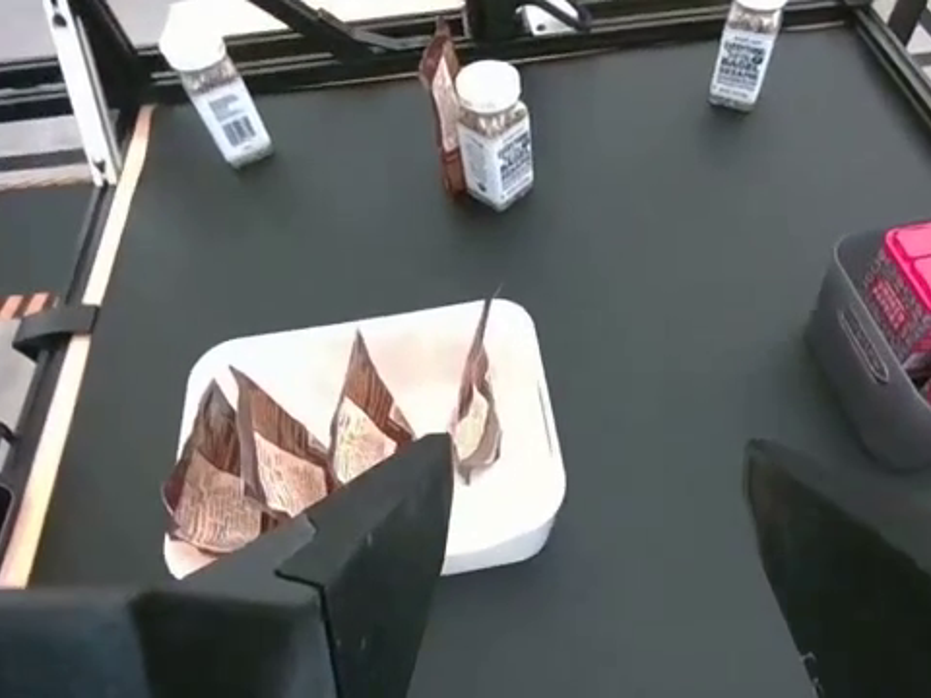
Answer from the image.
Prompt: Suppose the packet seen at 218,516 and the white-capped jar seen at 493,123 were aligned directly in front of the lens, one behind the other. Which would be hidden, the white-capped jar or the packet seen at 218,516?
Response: the white-capped jar

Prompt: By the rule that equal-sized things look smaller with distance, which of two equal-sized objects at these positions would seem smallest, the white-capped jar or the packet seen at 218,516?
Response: the white-capped jar

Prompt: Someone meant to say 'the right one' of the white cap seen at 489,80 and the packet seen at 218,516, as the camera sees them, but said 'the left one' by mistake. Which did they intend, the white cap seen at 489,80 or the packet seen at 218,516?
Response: the white cap

